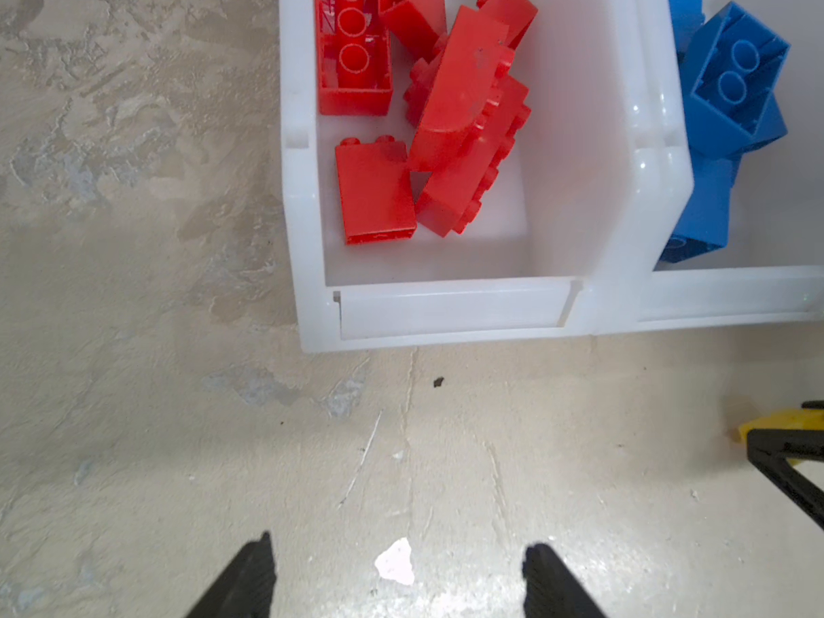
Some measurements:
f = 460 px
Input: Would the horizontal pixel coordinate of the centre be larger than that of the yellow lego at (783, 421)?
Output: No
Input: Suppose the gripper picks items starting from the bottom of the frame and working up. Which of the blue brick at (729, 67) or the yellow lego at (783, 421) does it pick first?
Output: The yellow lego
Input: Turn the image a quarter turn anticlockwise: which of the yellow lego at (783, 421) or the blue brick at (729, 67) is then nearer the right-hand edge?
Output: The yellow lego
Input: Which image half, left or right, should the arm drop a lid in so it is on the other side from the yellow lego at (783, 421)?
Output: Left
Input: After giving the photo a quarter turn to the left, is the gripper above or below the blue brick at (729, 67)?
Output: Below
